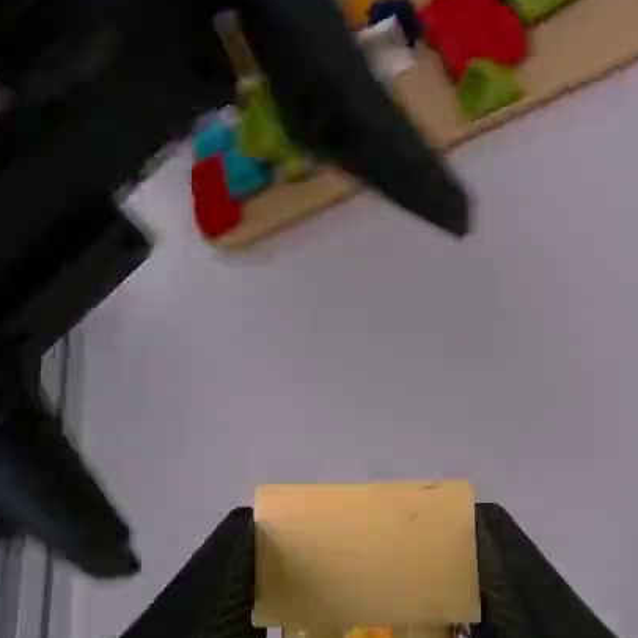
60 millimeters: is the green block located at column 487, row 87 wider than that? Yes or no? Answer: No.
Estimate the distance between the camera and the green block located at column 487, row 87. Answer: Approximately 420 millimeters.
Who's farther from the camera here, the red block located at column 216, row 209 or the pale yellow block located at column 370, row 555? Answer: The red block is further.
